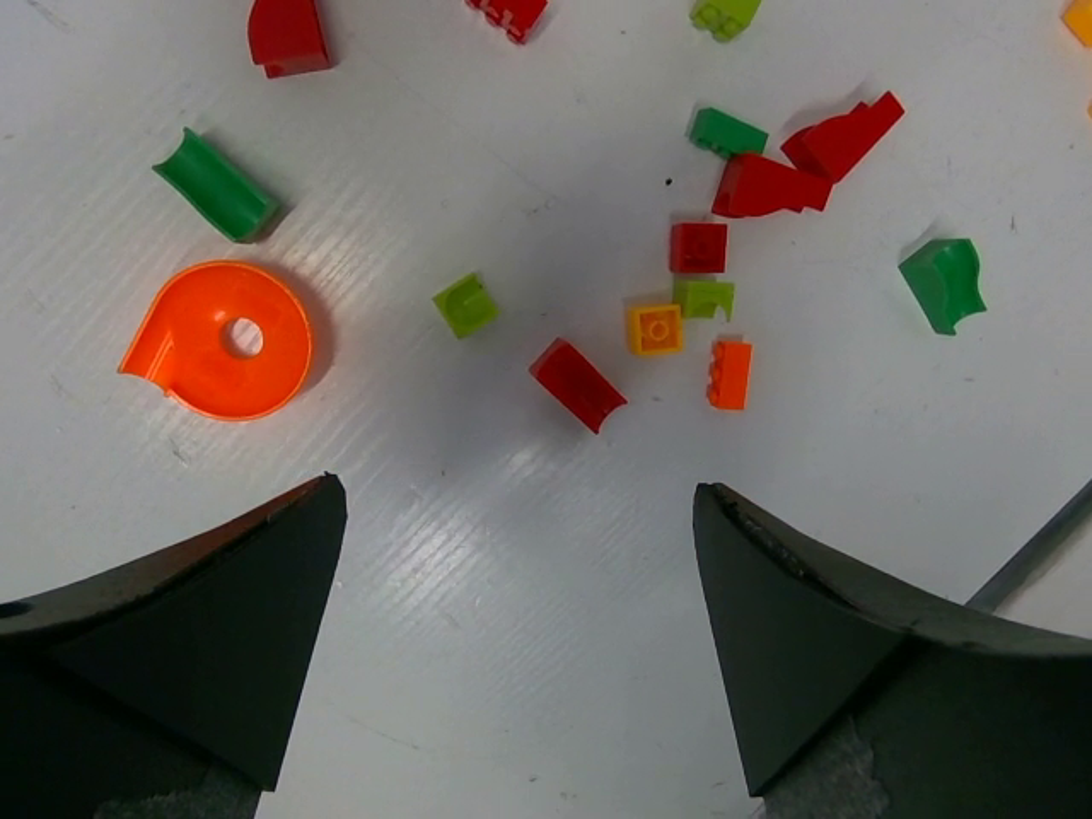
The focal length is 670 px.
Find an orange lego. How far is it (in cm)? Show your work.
Pixel: (729, 374)
Endpoints: (725, 408), (734, 342)
Size in the image = sqrt((734 - 725)^2 + (408 - 342)^2) = 67 px
Physical size ≈ 2.3 cm
Distance = focal length * physical size / size in the image = 670 * 2.3 / 67 = 23.0 cm
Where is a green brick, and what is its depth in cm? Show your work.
Pixel: (719, 132)
Endpoints: (695, 122), (761, 153)
Size in the image = sqrt((761 - 695)^2 + (153 - 122)^2) = 73 px
Physical size ≈ 2.5 cm
Distance = focal length * physical size / size in the image = 670 * 2.5 / 73 = 22.9 cm
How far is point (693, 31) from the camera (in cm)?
21.5
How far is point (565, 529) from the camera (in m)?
0.25
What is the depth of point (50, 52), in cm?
19.0
